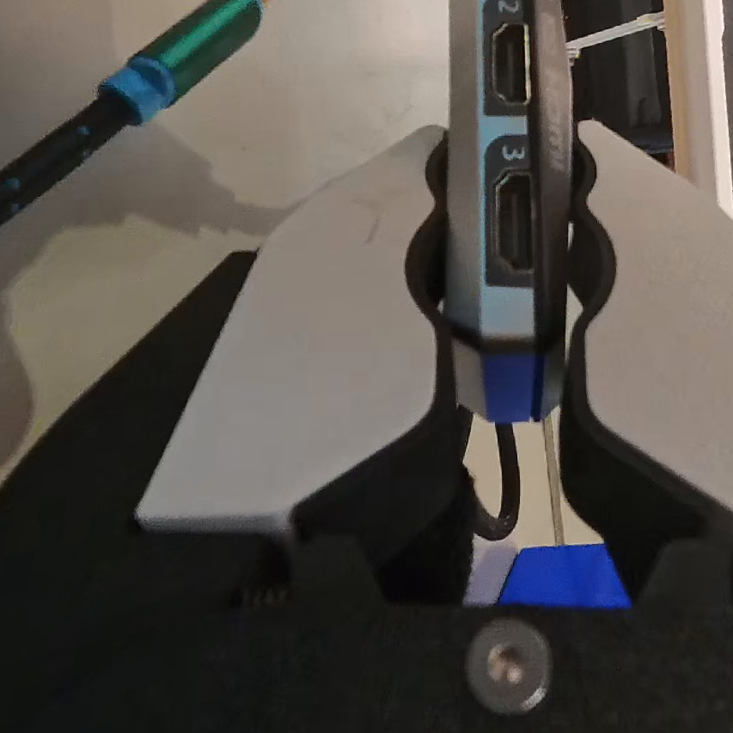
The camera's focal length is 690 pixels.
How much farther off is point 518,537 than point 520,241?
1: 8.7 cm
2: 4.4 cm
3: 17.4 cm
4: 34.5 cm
4
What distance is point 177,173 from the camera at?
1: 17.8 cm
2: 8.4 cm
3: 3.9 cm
1
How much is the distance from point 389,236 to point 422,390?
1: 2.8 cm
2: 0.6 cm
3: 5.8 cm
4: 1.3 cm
1
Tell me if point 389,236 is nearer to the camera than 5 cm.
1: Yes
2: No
2
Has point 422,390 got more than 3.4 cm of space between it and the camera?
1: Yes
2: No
1
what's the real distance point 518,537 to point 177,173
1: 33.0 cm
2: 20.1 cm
1
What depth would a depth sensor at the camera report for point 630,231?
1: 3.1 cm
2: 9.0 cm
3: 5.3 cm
2
